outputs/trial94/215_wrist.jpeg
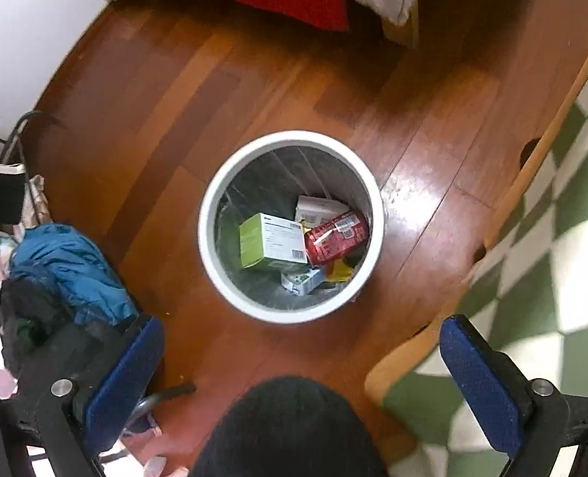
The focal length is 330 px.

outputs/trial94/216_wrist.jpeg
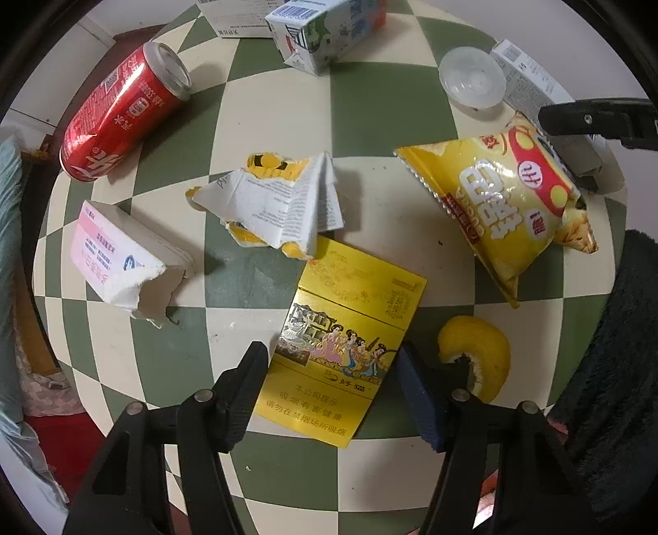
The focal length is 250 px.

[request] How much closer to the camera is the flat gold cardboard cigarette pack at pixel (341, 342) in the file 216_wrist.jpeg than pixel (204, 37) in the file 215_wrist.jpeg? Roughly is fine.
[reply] 77cm
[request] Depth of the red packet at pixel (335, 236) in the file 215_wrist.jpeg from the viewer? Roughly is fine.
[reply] 51cm
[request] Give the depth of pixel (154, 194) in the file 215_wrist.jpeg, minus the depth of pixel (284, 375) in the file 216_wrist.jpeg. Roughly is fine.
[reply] 71cm
